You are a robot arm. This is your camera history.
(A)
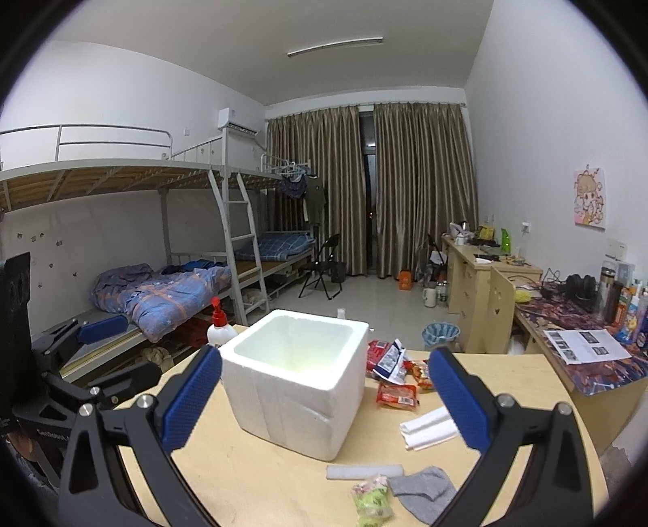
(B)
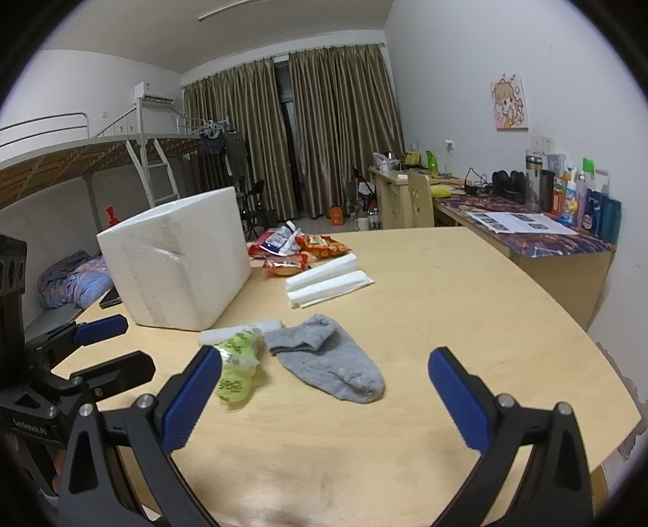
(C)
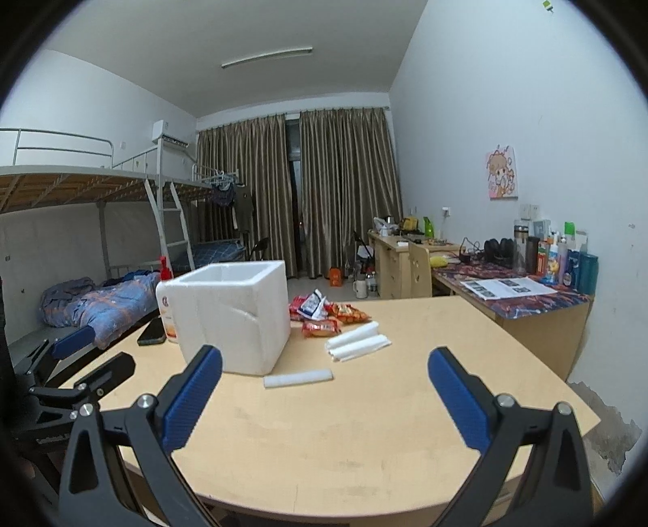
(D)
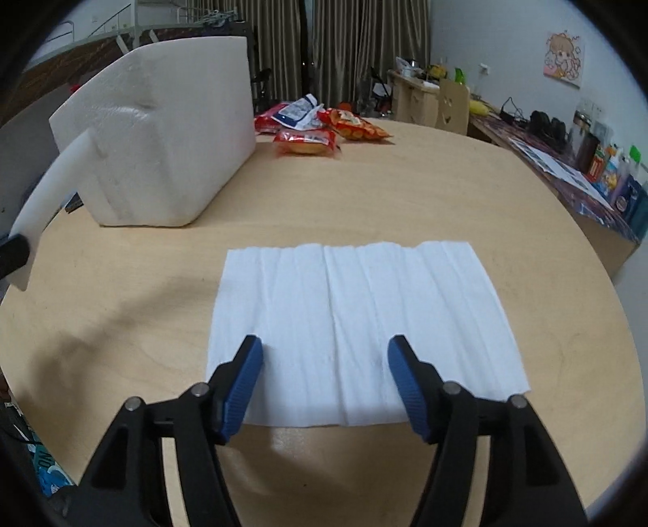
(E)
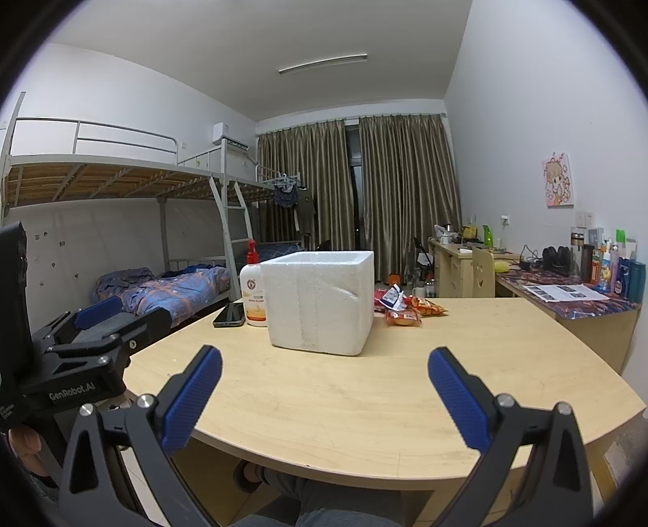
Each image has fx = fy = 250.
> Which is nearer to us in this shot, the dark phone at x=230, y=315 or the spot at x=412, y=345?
The spot at x=412, y=345
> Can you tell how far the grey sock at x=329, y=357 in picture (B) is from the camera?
About 0.22 m
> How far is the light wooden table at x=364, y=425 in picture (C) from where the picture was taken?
About 0.26 m
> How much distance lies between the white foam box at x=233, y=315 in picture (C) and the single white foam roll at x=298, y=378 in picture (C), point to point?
About 0.14 m
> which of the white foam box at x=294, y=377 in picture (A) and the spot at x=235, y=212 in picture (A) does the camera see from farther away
The spot at x=235, y=212 in picture (A)
